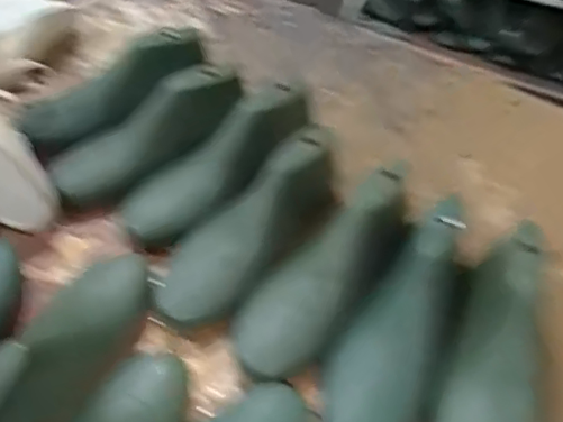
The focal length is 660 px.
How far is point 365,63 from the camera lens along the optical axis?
89.5cm

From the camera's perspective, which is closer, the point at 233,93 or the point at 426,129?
the point at 233,93

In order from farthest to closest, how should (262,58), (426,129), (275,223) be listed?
(262,58)
(426,129)
(275,223)

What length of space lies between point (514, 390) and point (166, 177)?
37.9cm

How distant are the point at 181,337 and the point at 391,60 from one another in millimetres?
491

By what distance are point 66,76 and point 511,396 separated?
0.635 metres

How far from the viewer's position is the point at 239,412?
546 millimetres

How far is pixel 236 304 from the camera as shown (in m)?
0.619

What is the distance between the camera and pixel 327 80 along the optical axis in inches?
34.11

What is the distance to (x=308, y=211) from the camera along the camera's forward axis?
26.69 inches

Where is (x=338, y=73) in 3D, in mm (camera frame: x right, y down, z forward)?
(70, -179, 872)

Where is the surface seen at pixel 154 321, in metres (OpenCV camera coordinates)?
(-0.119, 0.103, 0.600)

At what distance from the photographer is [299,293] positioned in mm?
615

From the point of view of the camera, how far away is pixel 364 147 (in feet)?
2.525

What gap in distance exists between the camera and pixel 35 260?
0.643m

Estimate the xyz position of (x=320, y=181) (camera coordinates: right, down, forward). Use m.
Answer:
(0.036, -0.030, 0.665)

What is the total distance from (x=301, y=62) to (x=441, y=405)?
0.482m

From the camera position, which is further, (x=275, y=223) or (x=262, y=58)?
(x=262, y=58)

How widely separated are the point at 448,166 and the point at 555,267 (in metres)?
0.154

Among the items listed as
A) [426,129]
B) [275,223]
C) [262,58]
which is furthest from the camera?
[262,58]

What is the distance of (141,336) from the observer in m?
0.586

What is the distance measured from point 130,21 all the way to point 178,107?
0.315 meters

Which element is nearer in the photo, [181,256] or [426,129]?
[181,256]
